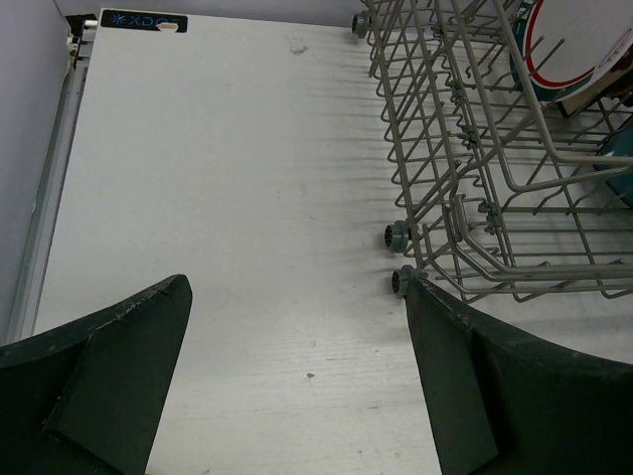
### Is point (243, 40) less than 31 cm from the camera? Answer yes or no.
No

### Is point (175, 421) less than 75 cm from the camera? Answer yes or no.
Yes

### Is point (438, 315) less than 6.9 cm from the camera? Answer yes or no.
No

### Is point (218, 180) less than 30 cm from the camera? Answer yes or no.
No

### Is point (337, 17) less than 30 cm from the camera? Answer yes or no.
No

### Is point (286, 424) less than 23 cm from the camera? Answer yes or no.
No

